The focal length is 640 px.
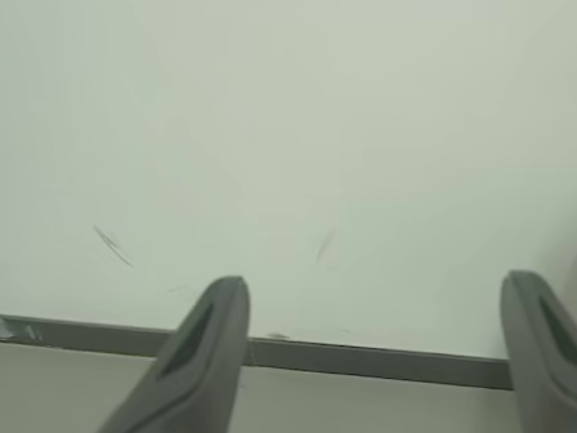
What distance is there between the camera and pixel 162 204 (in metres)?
0.702

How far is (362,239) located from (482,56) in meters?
0.218

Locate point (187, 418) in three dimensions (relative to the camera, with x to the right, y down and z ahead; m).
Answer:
(-0.013, 0.026, 0.081)

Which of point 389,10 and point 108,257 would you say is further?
point 108,257

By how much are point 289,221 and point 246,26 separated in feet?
0.649

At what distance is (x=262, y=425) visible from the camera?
70.9 centimetres

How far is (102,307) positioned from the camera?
806 mm

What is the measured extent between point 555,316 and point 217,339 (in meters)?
0.049

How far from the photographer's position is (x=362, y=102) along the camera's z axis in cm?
58.3

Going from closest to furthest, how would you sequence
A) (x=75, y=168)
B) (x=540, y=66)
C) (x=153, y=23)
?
(x=540, y=66), (x=153, y=23), (x=75, y=168)

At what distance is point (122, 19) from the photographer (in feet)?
1.996

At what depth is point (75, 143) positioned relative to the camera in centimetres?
69.1

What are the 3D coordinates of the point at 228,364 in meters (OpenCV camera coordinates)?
(-0.009, 0.022, 0.092)

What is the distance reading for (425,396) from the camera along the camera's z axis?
72.2 cm

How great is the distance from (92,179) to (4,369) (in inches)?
12.10

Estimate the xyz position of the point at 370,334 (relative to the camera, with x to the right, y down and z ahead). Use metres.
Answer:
(0.096, 0.136, 0.719)

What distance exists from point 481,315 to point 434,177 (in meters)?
0.172

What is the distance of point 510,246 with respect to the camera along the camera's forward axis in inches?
24.19

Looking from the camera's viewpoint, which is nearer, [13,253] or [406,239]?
[406,239]

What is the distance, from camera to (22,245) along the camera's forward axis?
786mm

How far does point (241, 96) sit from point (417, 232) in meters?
0.218

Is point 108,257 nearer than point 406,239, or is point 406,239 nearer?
point 406,239

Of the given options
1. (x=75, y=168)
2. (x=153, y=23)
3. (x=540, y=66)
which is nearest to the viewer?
(x=540, y=66)
